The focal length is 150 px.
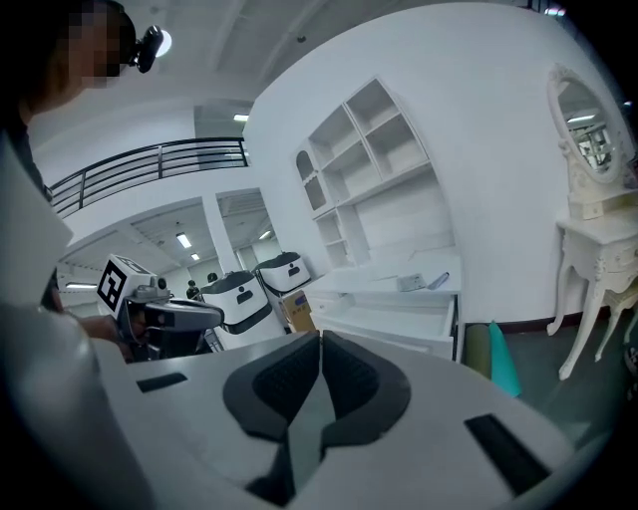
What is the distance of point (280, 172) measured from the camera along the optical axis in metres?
1.868

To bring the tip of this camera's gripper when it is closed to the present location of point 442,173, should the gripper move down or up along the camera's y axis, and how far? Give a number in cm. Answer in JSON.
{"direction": "up", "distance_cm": 53.6}

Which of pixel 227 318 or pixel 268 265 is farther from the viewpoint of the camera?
pixel 268 265

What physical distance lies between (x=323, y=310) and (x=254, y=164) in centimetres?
269.9

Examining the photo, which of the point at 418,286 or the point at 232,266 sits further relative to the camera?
the point at 232,266

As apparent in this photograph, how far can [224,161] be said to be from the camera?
231.7cm

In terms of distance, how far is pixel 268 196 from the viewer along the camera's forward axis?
2314 mm

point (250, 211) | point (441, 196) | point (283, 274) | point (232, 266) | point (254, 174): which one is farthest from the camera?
point (250, 211)

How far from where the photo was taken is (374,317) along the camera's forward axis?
2.249 feet

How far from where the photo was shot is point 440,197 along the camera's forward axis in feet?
2.555

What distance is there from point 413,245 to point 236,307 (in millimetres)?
1523

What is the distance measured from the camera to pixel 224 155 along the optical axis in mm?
2345

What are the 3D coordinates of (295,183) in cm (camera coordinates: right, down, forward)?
(-30.2, -88.6, 172.3)

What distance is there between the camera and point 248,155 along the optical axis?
242.8 centimetres

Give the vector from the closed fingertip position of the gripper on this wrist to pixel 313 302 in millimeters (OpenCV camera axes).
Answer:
(-44, 298, 1006)

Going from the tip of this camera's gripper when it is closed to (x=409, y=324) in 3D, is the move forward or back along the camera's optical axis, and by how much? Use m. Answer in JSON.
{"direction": "forward", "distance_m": 0.430}

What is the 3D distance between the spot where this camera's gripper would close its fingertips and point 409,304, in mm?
710

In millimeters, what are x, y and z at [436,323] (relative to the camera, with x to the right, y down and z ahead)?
(446, 259, 468)

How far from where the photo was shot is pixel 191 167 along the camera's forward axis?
199.3 cm

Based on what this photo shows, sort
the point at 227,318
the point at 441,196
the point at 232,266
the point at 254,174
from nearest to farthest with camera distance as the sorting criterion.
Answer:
the point at 441,196 < the point at 227,318 < the point at 232,266 < the point at 254,174

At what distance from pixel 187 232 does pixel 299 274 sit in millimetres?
3372

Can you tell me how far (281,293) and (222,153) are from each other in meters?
2.879

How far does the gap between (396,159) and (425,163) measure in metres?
0.345

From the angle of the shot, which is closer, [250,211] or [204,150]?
[204,150]

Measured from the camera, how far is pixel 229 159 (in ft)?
7.775

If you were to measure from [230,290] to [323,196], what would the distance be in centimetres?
112.5

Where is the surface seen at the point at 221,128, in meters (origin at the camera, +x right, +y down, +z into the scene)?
(-1.962, -2.540, 2.142)
